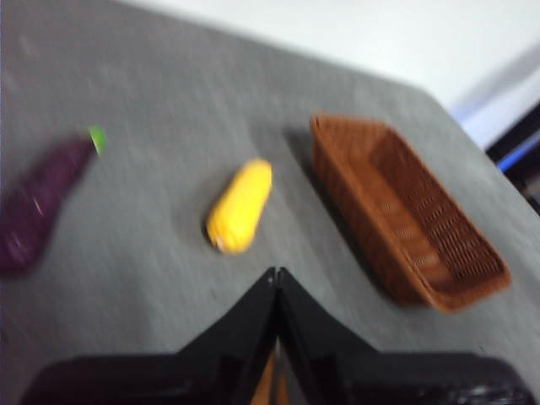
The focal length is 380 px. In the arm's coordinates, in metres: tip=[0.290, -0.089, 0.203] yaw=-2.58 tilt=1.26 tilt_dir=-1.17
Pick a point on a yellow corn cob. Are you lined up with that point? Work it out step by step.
Yellow corn cob: at (233, 219)
Where the gripper would land if it went straight down: below the picture
Gap right in the picture ≈ 0.025 m
Gap up in the picture ≈ 0.182 m
Picture right, in the arm's axes = (cos(yaw), sin(yaw)) = (cos(-2.58), sin(-2.58)) = (-0.846, -0.533)
Picture up, in the arm's axes = (-sin(yaw), cos(yaw)) = (0.533, -0.846)
Move = gap right * picture right + gap up * picture up = 0.025 * (-0.846, -0.533) + 0.182 * (0.533, -0.846) = (0.076, -0.167) m
Target = tip + move = (0.290, -0.089) + (0.076, -0.167) = (0.366, -0.256) m
Distance to move = sqrt(0.076^2 + (-0.167)^2) = 0.183 m
Lined up (within 0.02 m)? 0.183 >= 0.02, so no
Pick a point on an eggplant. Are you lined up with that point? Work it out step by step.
Eggplant: at (32, 206)
Where the gripper would land if it went straight down: below the picture
Gap right in the picture ≈ -0.128 m
Gap up in the picture ≈ 0.133 m
Picture right, in the arm's axes = (cos(yaw), sin(yaw)) = (cos(-2.58), sin(-2.58)) = (-0.846, -0.533)
Picture up, in the arm's axes = (-sin(yaw), cos(yaw)) = (0.533, -0.846)
Move = gap right * picture right + gap up * picture up = -0.128 * (-0.846, -0.533) + 0.133 * (0.533, -0.846) = (0.179, -0.044) m
Target = tip + move = (0.290, -0.089) + (0.179, -0.044) = (0.469, -0.133) m
Distance to move = sqrt(0.179^2 + (-0.044)^2) = 0.184 m
Lined up (within 0.02 m)? 0.184 >= 0.02, so no
